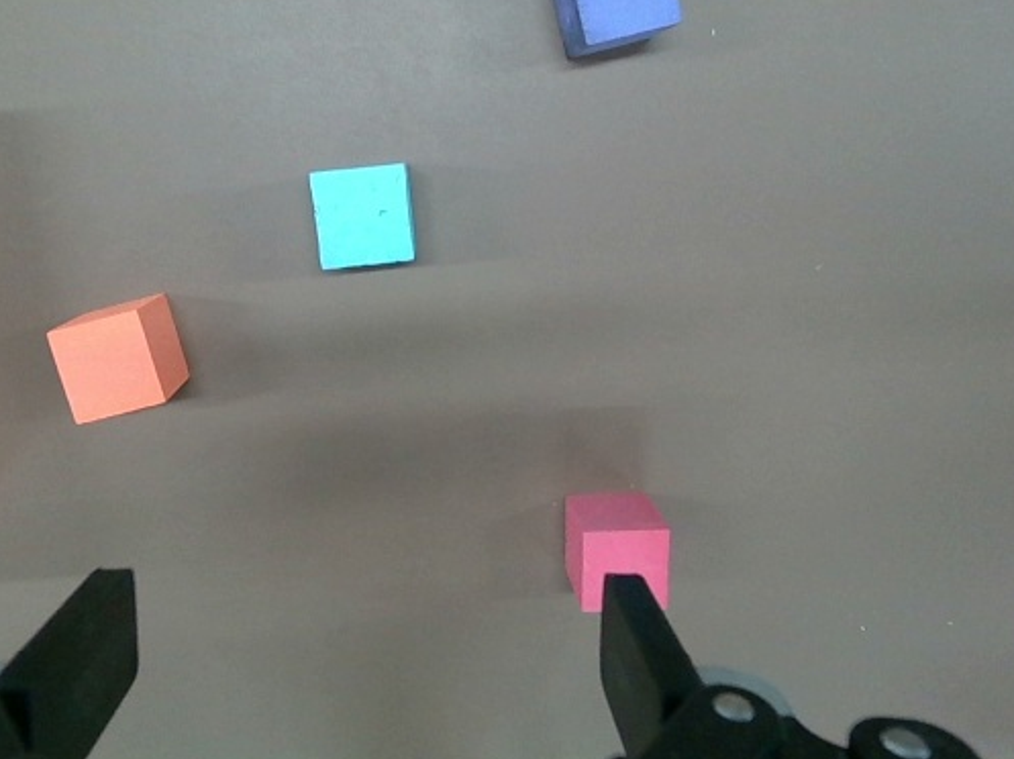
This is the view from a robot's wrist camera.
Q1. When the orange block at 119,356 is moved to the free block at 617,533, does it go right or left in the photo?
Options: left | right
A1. right

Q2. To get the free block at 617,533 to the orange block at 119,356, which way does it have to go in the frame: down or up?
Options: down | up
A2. up

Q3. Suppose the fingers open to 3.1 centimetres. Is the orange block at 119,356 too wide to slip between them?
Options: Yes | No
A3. Yes

